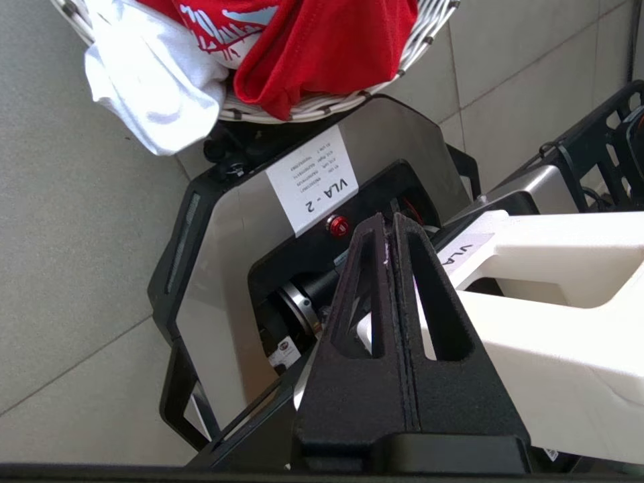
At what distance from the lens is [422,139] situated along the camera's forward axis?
0.59 metres

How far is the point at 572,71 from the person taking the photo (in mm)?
1138

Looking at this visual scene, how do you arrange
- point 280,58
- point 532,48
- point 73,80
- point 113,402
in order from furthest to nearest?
point 532,48 > point 113,402 > point 73,80 > point 280,58

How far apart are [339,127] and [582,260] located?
11.36 inches

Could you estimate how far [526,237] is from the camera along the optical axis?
0.33 meters

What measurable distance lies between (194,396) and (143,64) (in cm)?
38.8

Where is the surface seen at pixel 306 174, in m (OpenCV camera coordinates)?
(-0.016, -0.074, 0.483)

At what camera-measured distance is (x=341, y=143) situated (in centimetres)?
49.6

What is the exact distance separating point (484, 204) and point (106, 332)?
0.59m

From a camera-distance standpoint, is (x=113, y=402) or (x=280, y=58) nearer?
(x=280, y=58)

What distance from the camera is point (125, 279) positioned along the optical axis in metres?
0.68

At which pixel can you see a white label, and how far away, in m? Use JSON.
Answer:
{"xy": [320, 180], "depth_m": 0.500}

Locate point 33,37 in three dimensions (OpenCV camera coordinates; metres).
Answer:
(-0.329, -0.234, 0.518)

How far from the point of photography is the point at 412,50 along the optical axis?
0.40 metres

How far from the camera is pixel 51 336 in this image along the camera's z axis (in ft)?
2.08

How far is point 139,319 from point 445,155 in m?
0.55

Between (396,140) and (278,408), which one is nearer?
(278,408)

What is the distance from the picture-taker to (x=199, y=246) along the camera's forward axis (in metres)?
0.44
